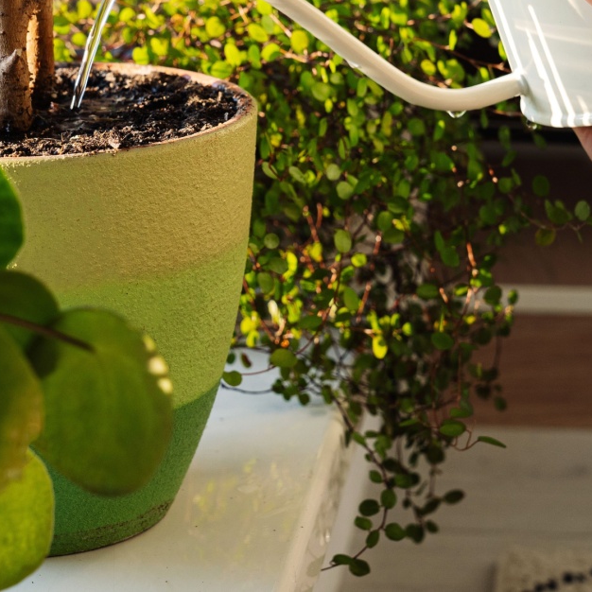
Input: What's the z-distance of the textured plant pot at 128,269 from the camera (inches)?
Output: 30.0 in
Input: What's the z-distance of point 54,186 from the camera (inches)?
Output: 29.2 in
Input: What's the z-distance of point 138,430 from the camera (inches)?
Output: 22.3 in
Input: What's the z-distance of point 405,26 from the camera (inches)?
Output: 40.3 in
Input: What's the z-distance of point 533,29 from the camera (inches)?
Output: 32.3 in
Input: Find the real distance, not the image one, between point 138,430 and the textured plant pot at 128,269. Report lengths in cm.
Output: 19.8 cm
